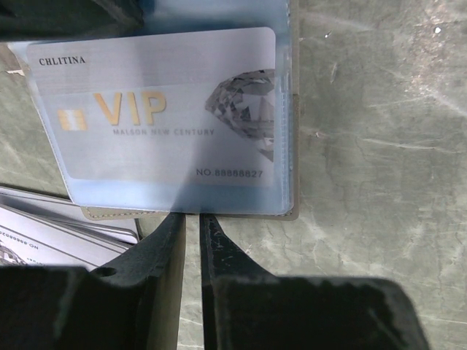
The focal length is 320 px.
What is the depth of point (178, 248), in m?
0.107
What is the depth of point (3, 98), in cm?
13.9
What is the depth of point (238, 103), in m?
0.103
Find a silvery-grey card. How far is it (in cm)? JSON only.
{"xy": [158, 103], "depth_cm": 10.8}
